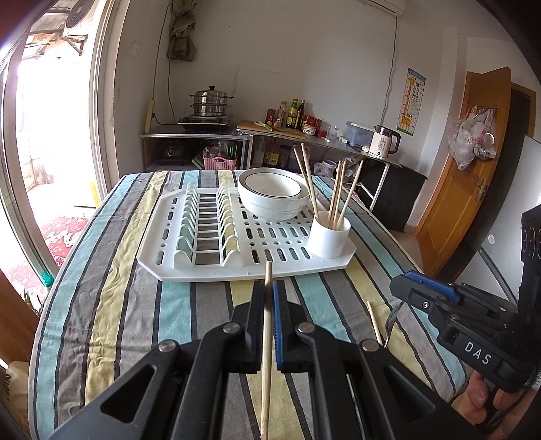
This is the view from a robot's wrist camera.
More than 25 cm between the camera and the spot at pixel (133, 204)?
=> Yes
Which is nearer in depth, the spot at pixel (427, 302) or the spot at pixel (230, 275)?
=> spot at pixel (427, 302)
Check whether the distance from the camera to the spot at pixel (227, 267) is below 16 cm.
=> No
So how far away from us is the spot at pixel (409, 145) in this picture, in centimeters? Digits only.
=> 159.6
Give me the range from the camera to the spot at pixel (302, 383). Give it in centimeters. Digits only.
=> 19.3
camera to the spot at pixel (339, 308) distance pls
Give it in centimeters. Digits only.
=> 28.8
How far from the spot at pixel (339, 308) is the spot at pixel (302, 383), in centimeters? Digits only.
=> 13.2
